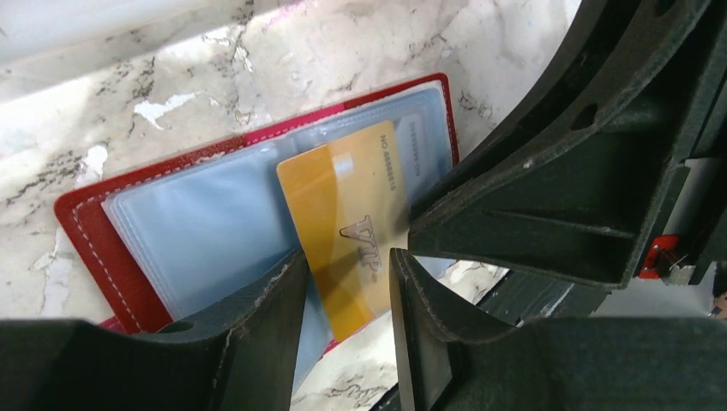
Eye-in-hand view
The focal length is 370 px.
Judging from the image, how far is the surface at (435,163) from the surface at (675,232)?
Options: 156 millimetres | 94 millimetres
94 millimetres

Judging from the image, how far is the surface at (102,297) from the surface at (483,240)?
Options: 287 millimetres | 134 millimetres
134 millimetres

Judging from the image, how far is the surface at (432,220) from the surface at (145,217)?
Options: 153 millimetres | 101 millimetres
101 millimetres

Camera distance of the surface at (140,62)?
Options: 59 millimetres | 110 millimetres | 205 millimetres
110 millimetres

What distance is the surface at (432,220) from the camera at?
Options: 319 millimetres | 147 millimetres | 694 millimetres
147 millimetres

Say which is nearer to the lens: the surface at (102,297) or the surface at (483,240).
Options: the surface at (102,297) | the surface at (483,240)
the surface at (102,297)

